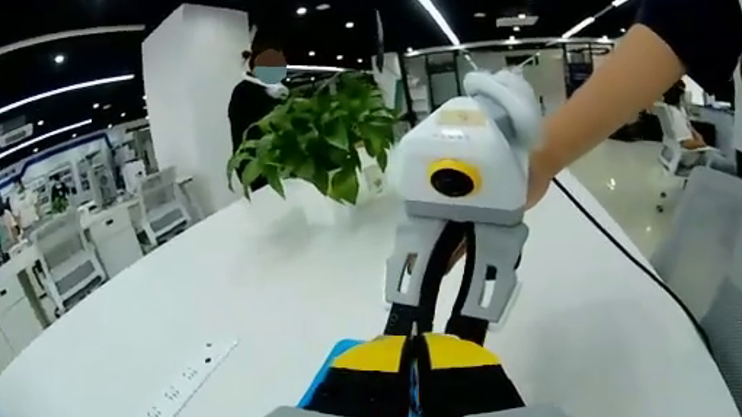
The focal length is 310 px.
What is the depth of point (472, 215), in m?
0.181
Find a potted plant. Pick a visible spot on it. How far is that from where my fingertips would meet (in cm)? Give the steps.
Where the fingertips would meet: at (420, 341), depth ≈ 11.6 cm
Potted plant: at (312, 140), depth ≈ 57.3 cm
Ahead = object depth − fingertip depth = 57.3 − 11.6 = 45.7 cm
Right of the fingertips ≈ -19.9 cm
Down from the fingertips ≈ -17.1 cm
Total distance = √(ahead² + right² + down²) = √(45.7² + (-19.9)² + (-17.1)²) = 52.7 cm
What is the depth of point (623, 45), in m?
0.214
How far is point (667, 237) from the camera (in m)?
0.334
